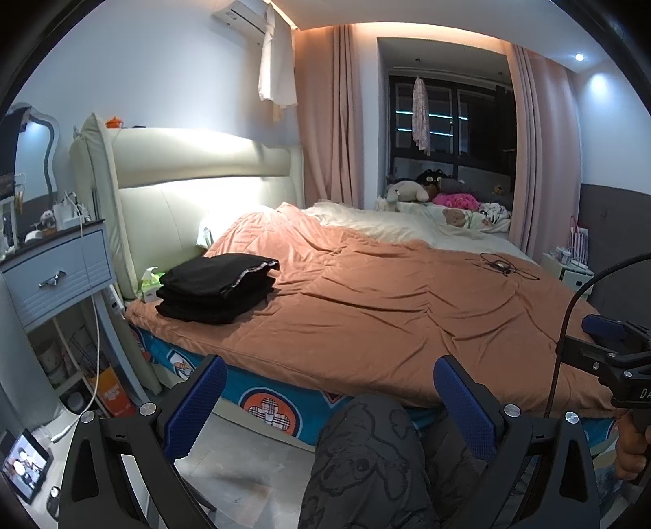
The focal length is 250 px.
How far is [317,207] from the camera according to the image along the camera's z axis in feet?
5.59

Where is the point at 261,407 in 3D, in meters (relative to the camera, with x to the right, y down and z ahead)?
(-0.150, 0.291, 0.515)

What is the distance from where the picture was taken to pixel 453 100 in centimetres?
199.1

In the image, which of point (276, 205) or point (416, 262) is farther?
point (276, 205)

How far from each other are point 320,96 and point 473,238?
1.62 m

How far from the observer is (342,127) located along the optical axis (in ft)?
5.60

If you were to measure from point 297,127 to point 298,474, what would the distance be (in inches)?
92.49

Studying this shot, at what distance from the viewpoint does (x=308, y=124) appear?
1776mm

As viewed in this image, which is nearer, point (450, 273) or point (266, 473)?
point (266, 473)

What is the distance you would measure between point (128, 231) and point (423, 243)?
129.1cm

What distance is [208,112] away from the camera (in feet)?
3.55

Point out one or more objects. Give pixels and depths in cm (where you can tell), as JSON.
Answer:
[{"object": "nightstand", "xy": [57, 272]}, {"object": "orange bedspread", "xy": [386, 301], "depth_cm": 71.4}, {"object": "tangled black cable", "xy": [498, 267]}, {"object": "tissue box", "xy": [150, 283], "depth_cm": 64.0}]

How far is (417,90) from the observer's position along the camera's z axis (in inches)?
66.92

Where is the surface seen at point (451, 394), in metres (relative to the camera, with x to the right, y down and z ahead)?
(0.054, 0.049, 0.091)

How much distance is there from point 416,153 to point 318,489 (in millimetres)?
2882

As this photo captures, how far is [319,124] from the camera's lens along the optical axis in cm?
175.9

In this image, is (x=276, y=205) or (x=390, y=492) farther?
(x=276, y=205)

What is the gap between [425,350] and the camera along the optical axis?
0.50 metres
